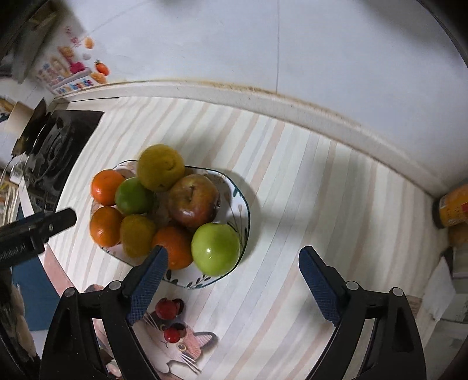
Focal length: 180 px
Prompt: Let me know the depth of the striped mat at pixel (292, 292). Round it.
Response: It's 21 cm away.

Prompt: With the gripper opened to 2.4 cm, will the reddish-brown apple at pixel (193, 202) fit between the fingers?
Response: Nope.

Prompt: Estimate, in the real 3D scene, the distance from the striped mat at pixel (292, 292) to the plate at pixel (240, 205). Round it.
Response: 14 cm

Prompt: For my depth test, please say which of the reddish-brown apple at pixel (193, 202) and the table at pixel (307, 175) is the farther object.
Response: The table is farther.

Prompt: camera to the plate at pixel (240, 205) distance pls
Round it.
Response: I'd say 22 cm.

